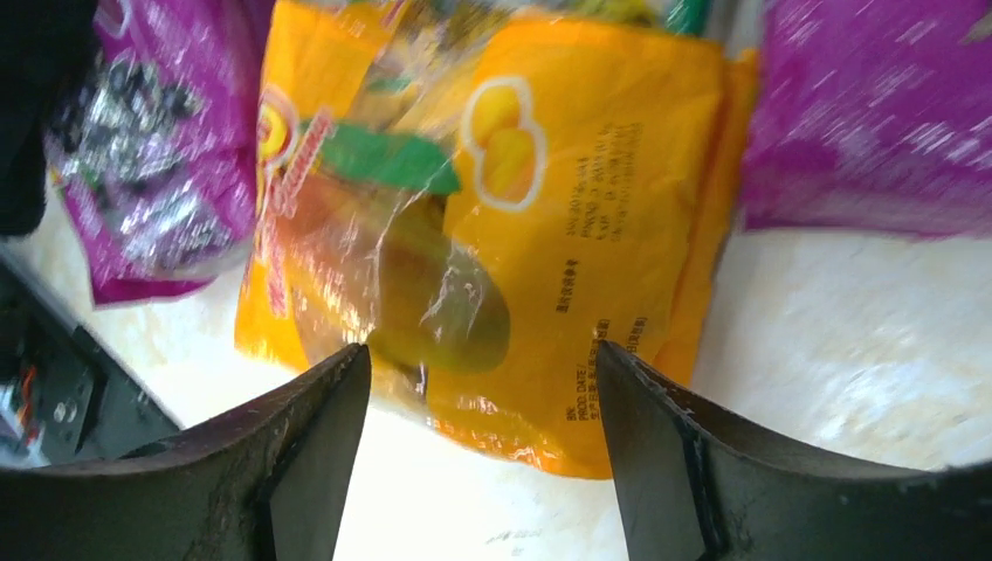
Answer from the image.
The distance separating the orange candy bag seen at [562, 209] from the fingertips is 4.8cm.
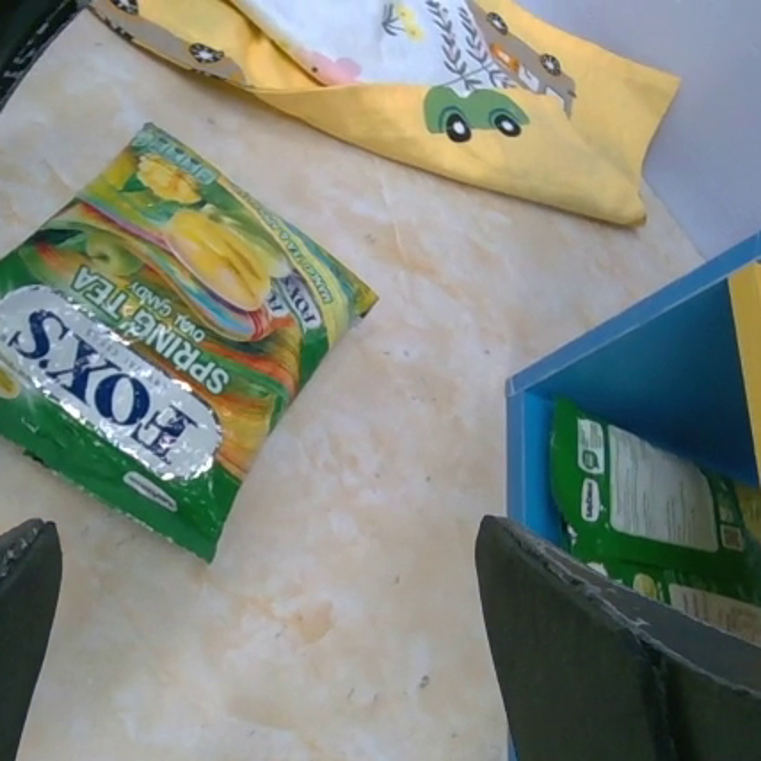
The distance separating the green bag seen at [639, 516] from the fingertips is 29.1cm.
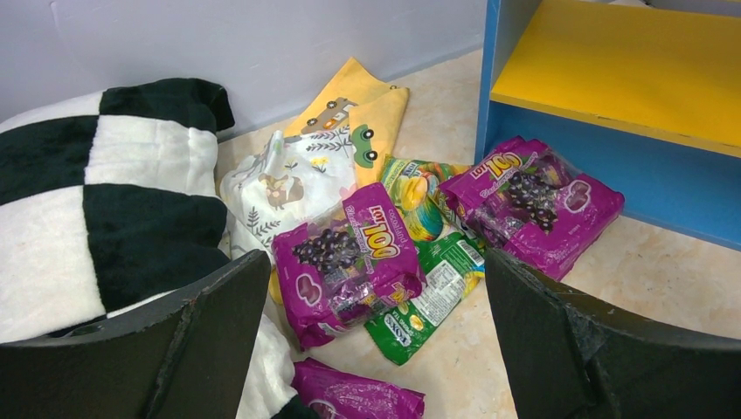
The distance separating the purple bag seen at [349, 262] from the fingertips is 26.5cm.
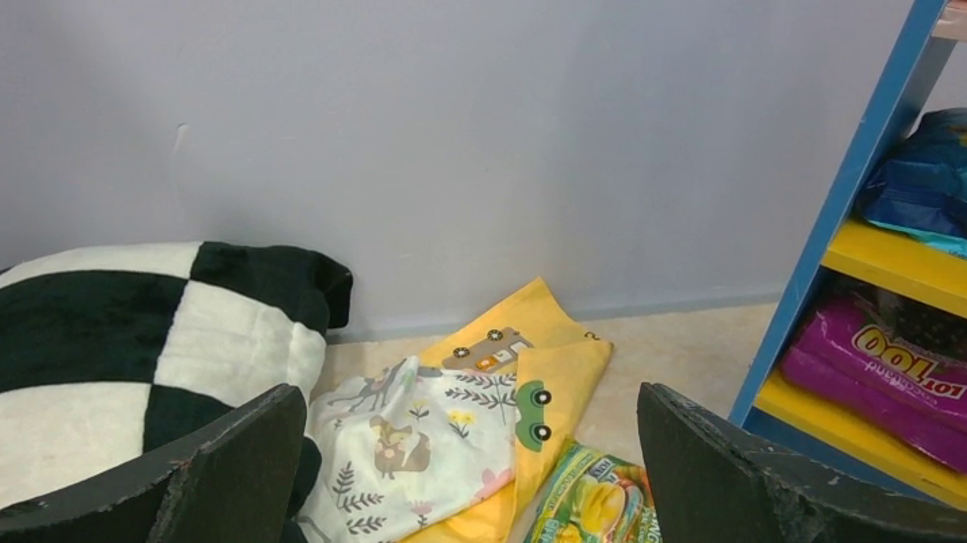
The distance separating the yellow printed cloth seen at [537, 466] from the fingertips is 41.2cm.
